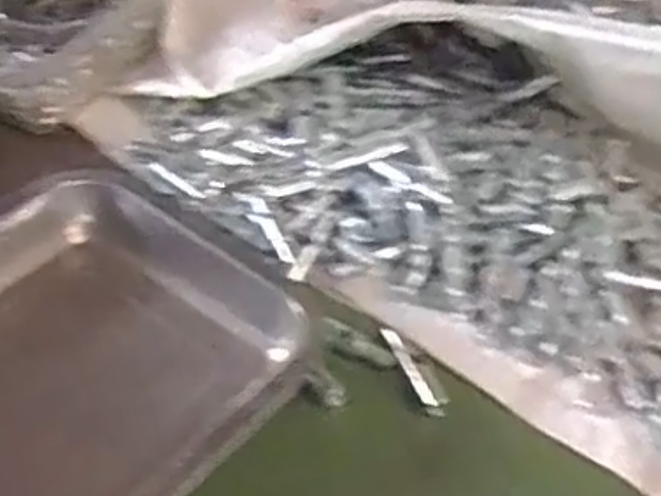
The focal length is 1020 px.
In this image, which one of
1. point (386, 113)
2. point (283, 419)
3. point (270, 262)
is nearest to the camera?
point (283, 419)

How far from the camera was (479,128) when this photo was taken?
0.63m

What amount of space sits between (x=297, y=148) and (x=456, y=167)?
3.74 inches

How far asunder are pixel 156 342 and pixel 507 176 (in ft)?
0.73

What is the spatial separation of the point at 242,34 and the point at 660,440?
1.224 feet

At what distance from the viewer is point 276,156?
24.20 inches

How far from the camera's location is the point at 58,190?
0.56m

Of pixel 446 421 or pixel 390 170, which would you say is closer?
pixel 446 421

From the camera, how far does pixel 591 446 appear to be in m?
0.52

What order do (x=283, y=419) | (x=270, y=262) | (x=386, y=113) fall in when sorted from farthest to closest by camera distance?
1. (x=386, y=113)
2. (x=270, y=262)
3. (x=283, y=419)

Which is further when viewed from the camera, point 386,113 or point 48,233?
point 386,113

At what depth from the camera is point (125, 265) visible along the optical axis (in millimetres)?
562

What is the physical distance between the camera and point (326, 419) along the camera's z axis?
51.0 cm

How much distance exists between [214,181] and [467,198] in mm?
148

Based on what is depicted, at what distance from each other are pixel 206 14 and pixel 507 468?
39.8 cm

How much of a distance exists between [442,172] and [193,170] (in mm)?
149

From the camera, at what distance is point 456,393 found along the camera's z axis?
1.730 feet

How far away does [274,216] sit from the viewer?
0.59 meters

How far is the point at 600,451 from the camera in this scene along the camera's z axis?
0.52m

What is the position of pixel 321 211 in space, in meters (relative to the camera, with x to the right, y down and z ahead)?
(-0.005, -0.021, 0.589)

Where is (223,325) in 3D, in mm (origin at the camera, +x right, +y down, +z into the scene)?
(-56, 40, 537)

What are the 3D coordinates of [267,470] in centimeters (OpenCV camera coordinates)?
(-3.1, 10.5, 49.2)

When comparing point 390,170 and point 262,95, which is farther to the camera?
point 262,95
